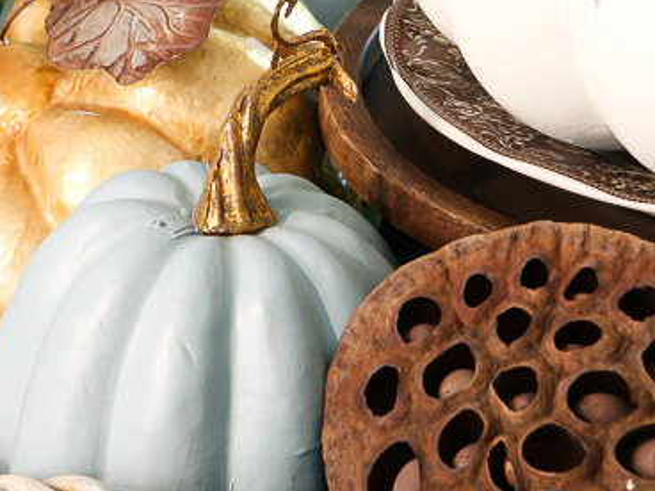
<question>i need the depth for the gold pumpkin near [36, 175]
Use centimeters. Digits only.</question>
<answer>72.4</answer>
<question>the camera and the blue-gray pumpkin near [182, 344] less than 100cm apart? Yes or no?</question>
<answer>Yes</answer>
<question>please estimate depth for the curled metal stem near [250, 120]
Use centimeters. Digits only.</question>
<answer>67.4</answer>
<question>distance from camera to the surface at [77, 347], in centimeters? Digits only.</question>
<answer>66.0</answer>
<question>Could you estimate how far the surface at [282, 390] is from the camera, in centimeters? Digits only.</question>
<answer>65.7</answer>
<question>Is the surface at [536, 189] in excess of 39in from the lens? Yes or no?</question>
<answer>No</answer>
